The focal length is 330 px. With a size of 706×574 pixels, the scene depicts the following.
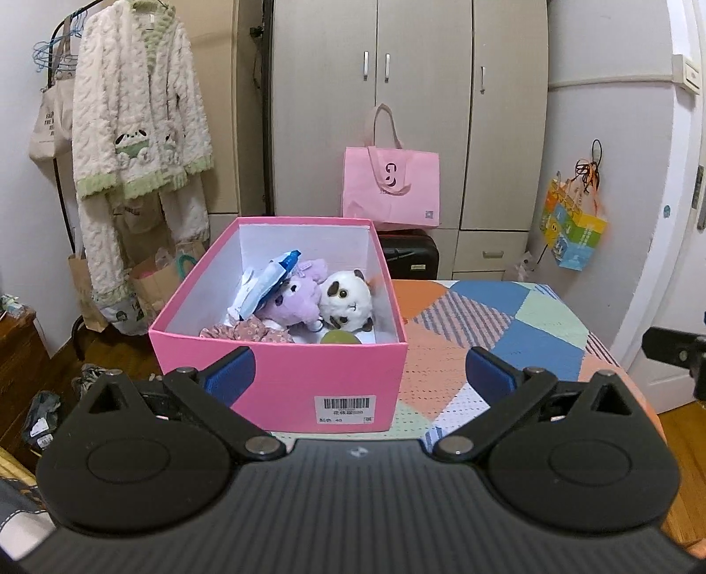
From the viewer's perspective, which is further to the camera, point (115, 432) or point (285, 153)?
point (285, 153)

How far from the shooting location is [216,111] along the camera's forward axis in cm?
107.4

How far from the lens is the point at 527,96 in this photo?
1028 mm

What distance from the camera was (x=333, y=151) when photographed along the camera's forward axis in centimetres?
108.6

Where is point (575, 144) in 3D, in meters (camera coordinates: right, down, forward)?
(0.797, -0.468, 0.943)

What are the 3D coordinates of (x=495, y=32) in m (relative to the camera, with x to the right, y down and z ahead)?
(0.520, -0.899, 0.907)

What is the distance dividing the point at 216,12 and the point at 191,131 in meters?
0.522

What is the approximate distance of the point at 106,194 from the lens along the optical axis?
71.8cm

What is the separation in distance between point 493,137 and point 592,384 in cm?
124.6

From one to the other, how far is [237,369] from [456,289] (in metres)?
0.464

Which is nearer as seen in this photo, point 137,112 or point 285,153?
point 137,112

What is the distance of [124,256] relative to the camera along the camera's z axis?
1.219 m

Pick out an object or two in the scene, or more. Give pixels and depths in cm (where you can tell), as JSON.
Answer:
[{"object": "purple plush", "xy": [294, 300], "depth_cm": 36.8}, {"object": "white panda plush", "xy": [347, 300], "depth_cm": 38.2}, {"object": "pink box", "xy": [283, 380], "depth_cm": 24.1}, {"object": "green ball", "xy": [340, 338]}, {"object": "fluffy robe", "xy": [133, 133], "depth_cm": 71.2}, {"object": "blue-and-white packet", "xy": [269, 278], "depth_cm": 36.0}]

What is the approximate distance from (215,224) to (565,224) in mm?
1313

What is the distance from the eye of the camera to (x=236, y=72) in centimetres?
102.8

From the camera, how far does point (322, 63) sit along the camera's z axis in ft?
3.102

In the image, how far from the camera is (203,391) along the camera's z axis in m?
0.081

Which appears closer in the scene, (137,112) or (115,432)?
(115,432)
